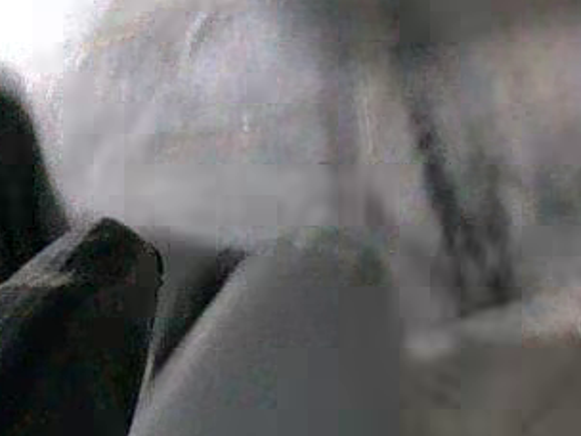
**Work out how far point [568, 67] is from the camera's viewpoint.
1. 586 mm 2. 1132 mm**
1

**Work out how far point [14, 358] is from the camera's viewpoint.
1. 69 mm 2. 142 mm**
1

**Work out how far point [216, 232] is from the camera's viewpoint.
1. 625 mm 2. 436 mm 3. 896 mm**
1

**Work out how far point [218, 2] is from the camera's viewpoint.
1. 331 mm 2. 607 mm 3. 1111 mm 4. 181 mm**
2

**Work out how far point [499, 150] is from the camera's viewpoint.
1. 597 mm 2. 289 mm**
1

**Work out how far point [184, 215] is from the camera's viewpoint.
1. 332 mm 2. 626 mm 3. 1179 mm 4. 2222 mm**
2

